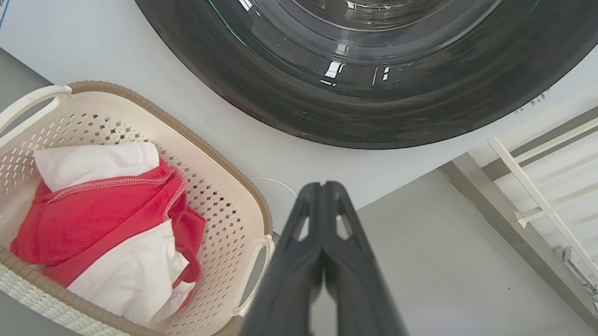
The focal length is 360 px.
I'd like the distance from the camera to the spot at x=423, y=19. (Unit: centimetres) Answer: 37.5 cm from the camera.
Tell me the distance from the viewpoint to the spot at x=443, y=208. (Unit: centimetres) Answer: Close to 127.7 cm.
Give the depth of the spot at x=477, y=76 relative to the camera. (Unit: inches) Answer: 14.5 in or so.
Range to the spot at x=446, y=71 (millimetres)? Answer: Maybe 382 mm.
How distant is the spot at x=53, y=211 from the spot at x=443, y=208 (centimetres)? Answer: Around 118.3 cm.
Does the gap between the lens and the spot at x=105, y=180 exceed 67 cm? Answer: Nope
